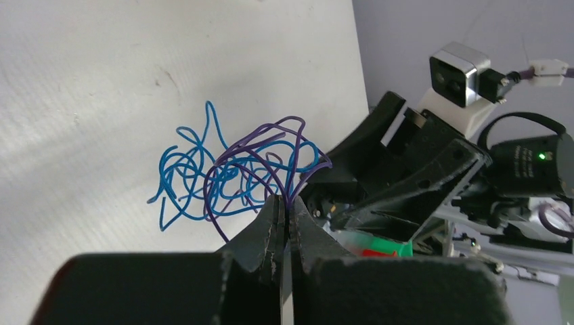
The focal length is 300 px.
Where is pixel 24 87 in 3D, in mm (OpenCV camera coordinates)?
(-182, -55, 199)

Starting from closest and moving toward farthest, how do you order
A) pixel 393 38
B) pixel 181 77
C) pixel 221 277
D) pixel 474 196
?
pixel 221 277
pixel 181 77
pixel 474 196
pixel 393 38

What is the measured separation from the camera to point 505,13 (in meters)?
0.54

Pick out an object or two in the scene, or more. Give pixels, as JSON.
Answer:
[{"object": "blue strands", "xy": [193, 179]}]

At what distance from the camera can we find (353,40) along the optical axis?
63.3 cm

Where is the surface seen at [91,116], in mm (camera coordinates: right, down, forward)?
(-159, -41, 233)

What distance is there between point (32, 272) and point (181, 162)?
0.14 meters

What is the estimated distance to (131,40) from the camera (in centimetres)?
25.5

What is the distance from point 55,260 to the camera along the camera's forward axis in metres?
0.22

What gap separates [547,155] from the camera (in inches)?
9.81

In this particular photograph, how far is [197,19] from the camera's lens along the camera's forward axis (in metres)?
0.31

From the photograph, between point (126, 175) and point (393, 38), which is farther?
point (393, 38)

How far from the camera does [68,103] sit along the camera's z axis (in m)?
0.22

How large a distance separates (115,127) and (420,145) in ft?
0.89

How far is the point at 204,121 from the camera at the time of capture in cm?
32.3

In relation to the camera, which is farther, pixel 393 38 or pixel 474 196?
pixel 393 38

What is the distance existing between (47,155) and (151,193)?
8.8cm

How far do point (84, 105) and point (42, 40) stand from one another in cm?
5.0
